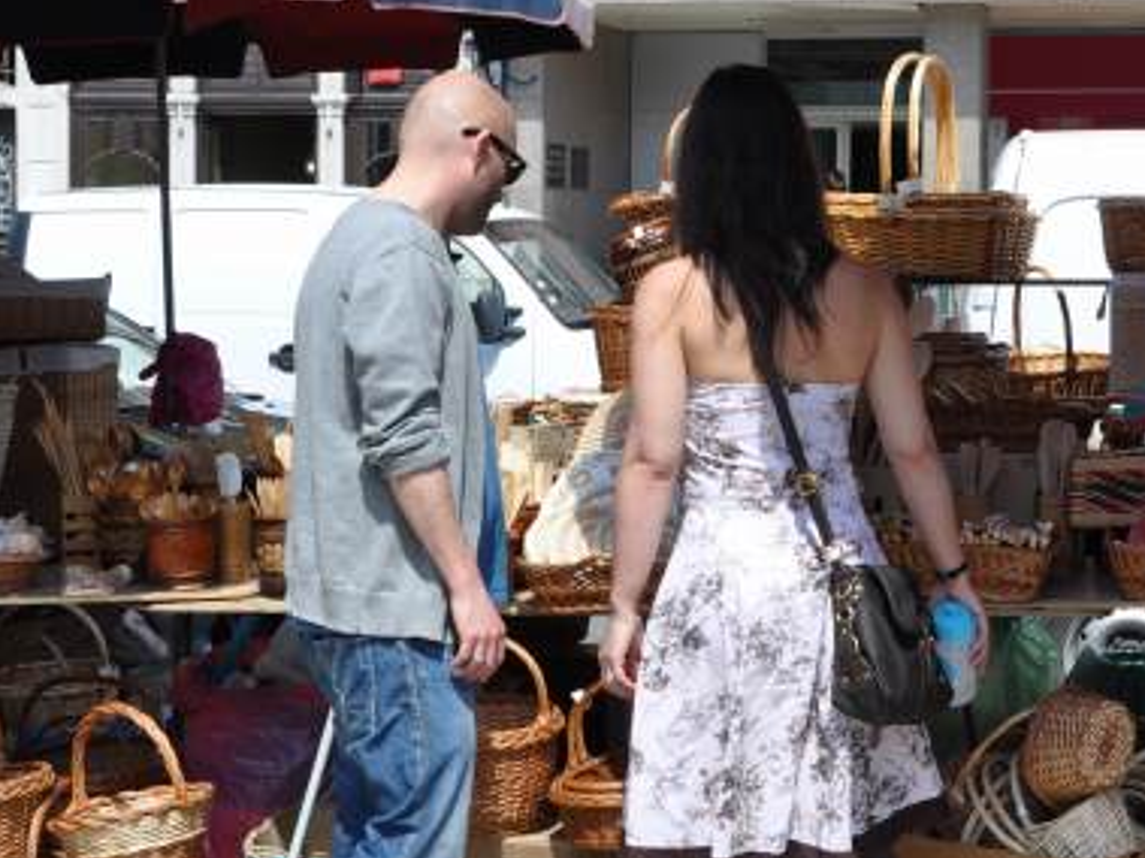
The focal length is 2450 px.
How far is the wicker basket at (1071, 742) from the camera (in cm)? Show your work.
Edges: (1065, 687), (1065, 809)
Actual size ≈ 25.1 cm
Size in the image = 809 − 687 = 122 px
Depth = focal length × actual size / size in the image = 2450 × 25.1 / 122 = 504.1 cm
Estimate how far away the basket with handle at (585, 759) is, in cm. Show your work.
Edges: (590, 685), (590, 853)
Actual size ≈ 35.1 cm
Size in the image = 853 − 685 = 168 px
Depth = focal length × actual size / size in the image = 2450 × 35.1 / 168 = 511.9 cm
